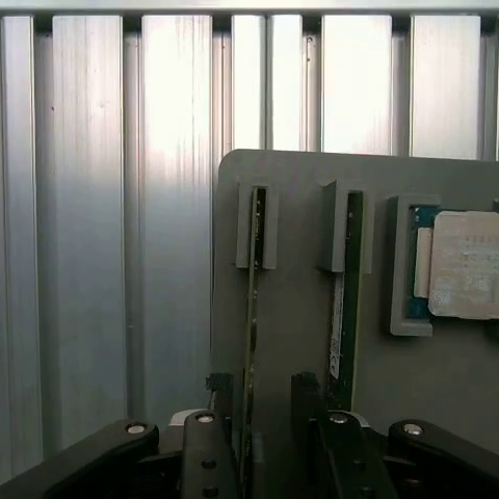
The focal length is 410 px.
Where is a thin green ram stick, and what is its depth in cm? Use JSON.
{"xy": [252, 312], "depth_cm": 16.8}
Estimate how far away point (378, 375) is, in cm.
17.8
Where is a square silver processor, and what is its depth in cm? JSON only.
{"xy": [478, 266], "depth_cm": 16.3}
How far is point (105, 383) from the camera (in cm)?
18.7
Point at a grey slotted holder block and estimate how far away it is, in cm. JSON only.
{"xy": [308, 343], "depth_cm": 17.8}
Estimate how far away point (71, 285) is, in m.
0.186
